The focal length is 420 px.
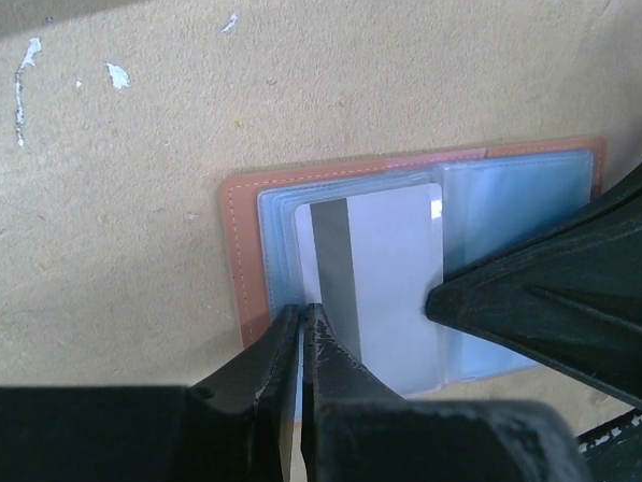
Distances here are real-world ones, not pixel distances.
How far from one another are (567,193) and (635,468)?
194 mm

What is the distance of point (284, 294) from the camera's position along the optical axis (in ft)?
0.50

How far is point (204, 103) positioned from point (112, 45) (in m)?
0.03

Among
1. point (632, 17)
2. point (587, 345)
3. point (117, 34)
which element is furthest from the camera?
point (632, 17)

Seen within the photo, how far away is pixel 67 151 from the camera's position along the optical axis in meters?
0.12

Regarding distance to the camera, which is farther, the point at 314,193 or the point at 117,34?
the point at 314,193

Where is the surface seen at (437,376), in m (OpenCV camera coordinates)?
(0.051, 0.059, 0.182)

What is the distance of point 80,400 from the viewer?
0.03 meters

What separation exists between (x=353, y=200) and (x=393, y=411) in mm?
121

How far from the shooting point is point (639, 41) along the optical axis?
0.17 m

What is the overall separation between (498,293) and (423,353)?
0.143 feet

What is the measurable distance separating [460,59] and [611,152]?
87mm

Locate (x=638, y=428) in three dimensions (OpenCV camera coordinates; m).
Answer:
(0.187, 0.110, 0.241)

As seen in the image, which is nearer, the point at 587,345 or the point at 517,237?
the point at 587,345

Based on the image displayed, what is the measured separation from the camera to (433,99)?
5.94 inches

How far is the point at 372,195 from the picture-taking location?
151mm

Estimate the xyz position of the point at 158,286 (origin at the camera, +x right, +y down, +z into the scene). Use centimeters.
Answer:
(-5.5, 1.6, 14.3)

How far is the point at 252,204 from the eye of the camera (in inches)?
5.65

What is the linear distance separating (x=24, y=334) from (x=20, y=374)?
0.050 ft

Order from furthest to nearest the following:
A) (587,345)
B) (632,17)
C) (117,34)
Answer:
(632,17) → (587,345) → (117,34)

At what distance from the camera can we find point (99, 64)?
0.393ft

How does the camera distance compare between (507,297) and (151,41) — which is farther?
(507,297)

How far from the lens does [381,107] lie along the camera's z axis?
146 mm
